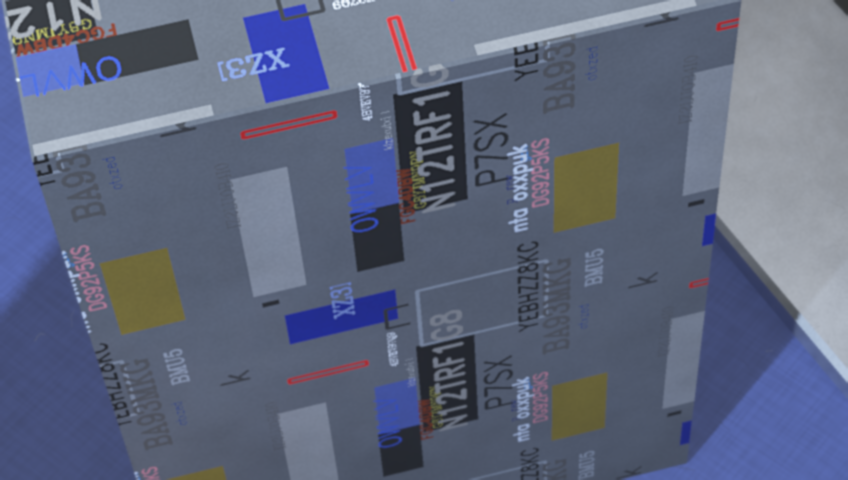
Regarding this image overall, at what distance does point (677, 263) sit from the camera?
57.4 centimetres

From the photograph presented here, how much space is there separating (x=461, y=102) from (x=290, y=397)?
120mm

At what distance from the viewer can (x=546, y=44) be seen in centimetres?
48.5

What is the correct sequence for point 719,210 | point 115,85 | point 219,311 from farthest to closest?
point 719,210 > point 219,311 > point 115,85

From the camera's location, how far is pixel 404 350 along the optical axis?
57.6 cm

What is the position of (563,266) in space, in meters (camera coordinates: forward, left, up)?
(0.562, -0.035, -0.007)

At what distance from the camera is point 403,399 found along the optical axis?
0.597 m

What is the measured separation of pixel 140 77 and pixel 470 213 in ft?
0.299

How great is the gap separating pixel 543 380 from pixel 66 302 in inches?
7.15

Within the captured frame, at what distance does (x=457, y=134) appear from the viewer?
504mm

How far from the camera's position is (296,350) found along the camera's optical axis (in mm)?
563

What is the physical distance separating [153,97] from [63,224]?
37mm

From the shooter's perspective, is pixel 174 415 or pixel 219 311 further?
pixel 174 415

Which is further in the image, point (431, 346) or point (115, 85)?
point (431, 346)

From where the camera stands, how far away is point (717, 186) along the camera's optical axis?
1.801 feet

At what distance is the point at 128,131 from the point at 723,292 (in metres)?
0.280

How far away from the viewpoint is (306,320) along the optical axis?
0.552 meters

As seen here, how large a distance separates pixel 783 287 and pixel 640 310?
0.115 metres

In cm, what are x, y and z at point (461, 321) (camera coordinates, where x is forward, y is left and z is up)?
(57.1, -1.0, -2.1)

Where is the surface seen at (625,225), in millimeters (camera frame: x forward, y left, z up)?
(553, -50, 4)

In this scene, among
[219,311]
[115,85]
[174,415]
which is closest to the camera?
[115,85]

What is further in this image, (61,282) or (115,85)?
(61,282)

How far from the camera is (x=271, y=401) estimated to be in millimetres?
580
